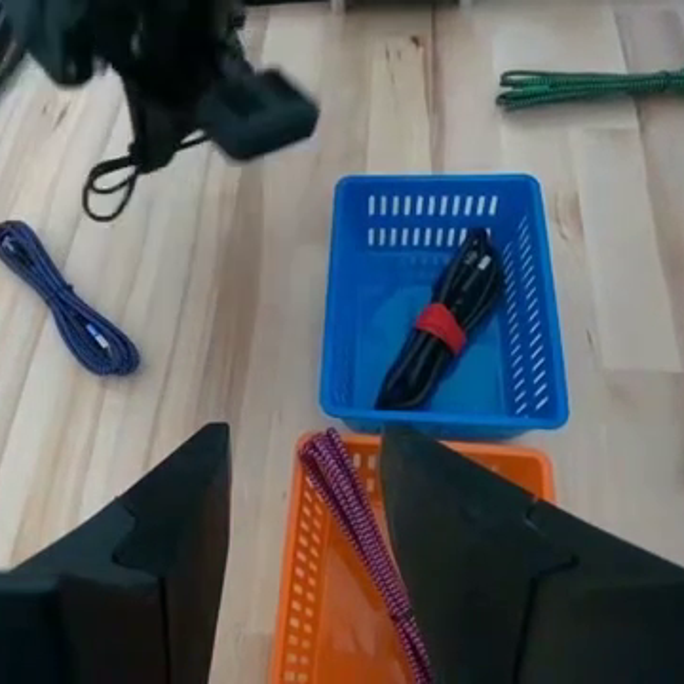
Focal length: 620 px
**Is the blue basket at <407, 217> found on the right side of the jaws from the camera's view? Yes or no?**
yes

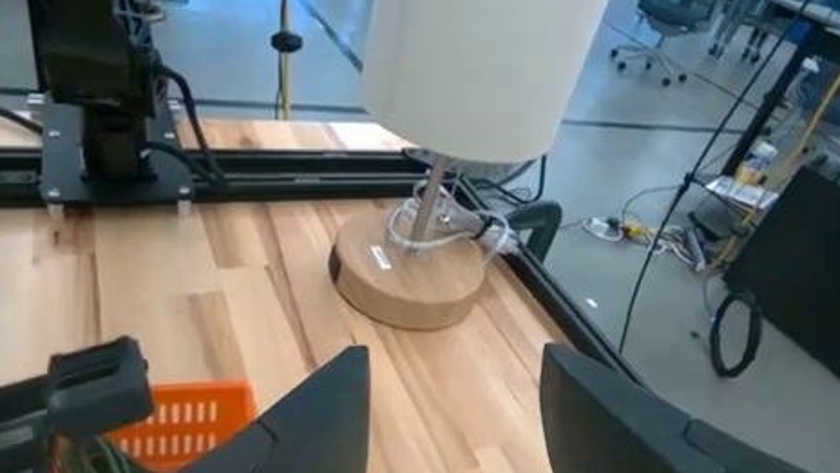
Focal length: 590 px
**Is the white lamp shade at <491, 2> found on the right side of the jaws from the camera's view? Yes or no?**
yes

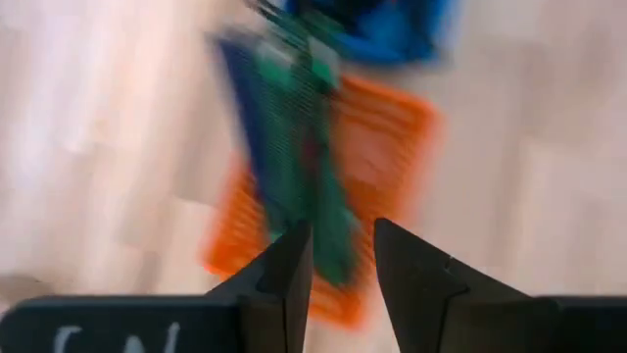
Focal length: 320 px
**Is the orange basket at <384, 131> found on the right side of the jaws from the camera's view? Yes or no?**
yes

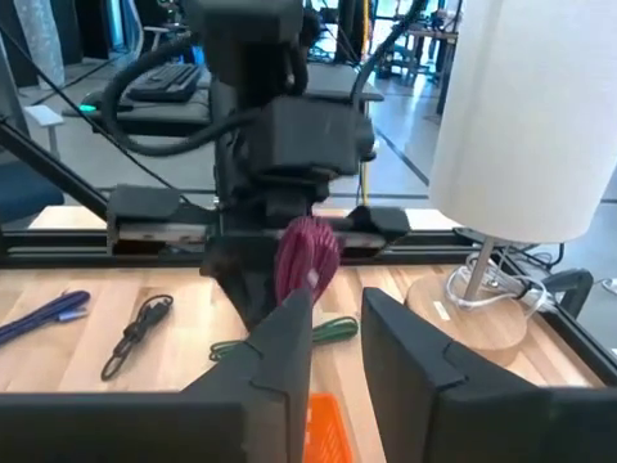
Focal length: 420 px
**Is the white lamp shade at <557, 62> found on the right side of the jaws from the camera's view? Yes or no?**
yes

